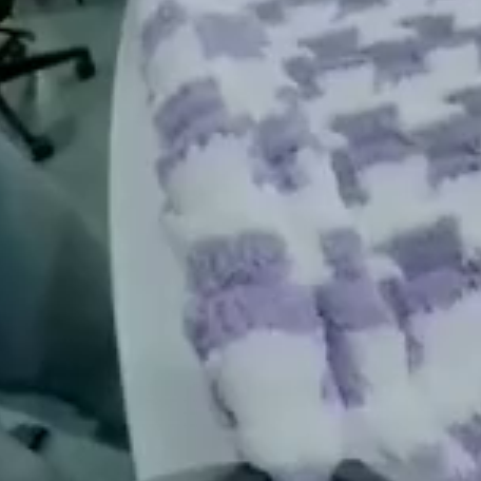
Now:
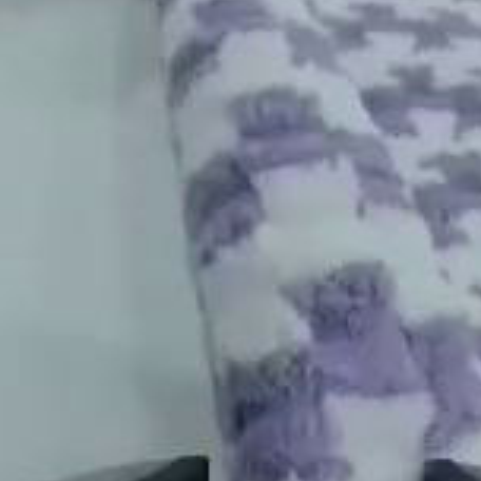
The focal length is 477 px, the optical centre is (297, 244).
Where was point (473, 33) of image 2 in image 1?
out of view
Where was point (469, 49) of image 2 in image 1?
out of view
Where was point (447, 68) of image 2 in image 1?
out of view
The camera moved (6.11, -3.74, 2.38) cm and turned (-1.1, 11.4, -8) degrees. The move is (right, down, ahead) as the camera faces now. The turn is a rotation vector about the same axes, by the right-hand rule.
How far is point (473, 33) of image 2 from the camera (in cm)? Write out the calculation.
In image 1: out of view, so can't triangulate
Depth by eye ≈ 22.1 cm
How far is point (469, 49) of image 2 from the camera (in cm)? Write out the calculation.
In image 1: out of view, so can't triangulate
Depth by eye ≈ 21.3 cm
